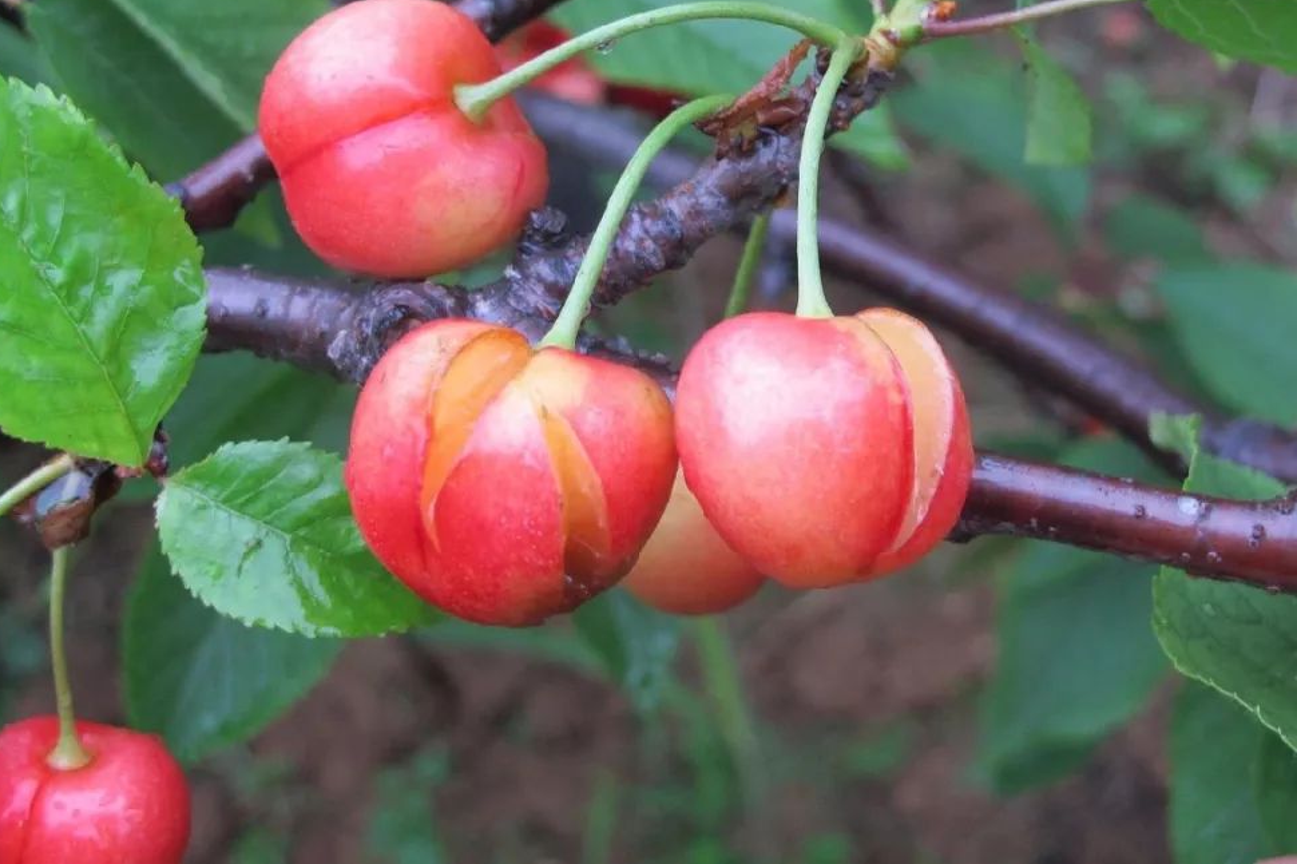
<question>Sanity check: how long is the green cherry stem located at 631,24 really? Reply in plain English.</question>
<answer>Lengthwise, the green cherry stem located at 631,24 comes in at around 3 centimetres.</answer>
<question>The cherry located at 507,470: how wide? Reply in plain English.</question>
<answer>Side to side, the width of the cherry located at 507,470 is about 2 centimetres.</answer>
